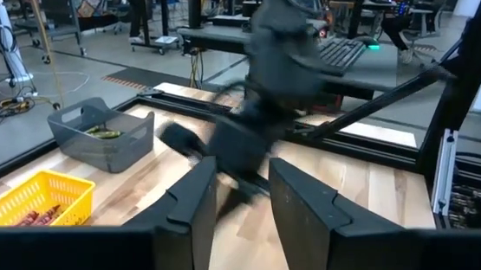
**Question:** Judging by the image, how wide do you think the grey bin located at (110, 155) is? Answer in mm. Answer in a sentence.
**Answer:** The real width of the grey bin located at (110, 155) is roughly 219mm.

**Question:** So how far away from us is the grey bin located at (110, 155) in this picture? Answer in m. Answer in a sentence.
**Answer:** The grey bin located at (110, 155) is at a depth of 0.522m.

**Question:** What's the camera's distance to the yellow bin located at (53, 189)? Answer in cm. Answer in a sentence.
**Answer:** Seen from the camera, the yellow bin located at (53, 189) lies at a depth of 46.1cm.

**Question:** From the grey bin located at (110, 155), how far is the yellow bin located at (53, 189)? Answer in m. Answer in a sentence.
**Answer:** Going straight from the grey bin located at (110, 155) to the yellow bin located at (53, 189) covers 0.107m.

